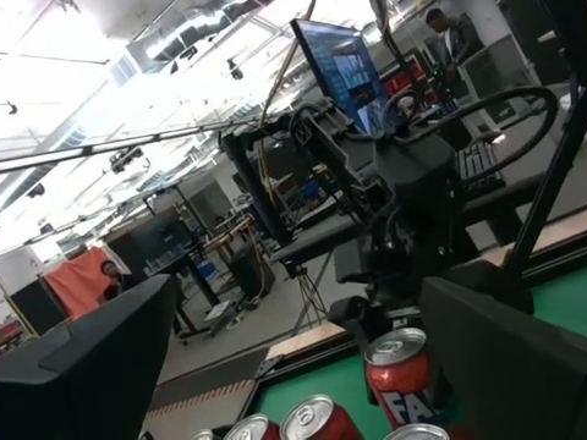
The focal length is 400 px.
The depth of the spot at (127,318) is 0.08 metres.
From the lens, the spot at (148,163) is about 5.05 metres away.
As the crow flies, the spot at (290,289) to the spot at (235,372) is 1.41 metres.
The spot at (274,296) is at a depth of 4.47 metres.
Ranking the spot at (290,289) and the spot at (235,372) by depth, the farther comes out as the spot at (290,289).
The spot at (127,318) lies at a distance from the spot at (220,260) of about 5.21 metres.
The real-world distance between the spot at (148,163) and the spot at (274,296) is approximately 2.39 metres.
